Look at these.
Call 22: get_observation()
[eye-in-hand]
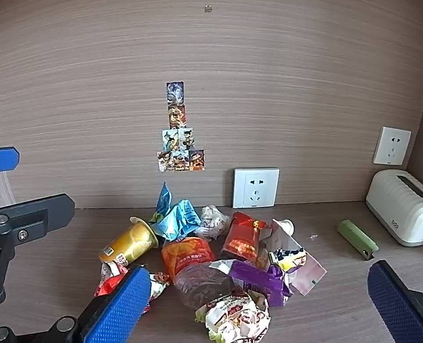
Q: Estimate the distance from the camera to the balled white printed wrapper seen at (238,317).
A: 259 mm.
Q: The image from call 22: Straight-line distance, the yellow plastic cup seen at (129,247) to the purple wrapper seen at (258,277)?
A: 203 mm.
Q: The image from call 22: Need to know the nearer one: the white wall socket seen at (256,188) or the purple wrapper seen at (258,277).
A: The purple wrapper.
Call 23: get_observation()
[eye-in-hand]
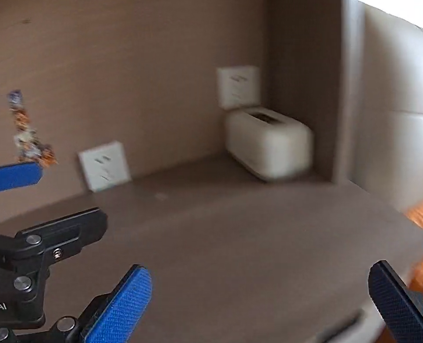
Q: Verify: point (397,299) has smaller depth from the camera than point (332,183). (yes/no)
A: Yes.
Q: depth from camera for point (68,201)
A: 495 mm.
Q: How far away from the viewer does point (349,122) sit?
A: 389 mm.
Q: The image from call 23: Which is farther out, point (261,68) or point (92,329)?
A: Point (261,68).
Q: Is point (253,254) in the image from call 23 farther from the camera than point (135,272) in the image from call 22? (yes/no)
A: Yes.
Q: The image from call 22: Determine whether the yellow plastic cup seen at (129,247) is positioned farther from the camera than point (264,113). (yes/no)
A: No.
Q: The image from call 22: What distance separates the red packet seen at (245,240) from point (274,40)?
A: 324 mm.
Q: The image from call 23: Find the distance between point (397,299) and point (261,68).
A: 546 mm.
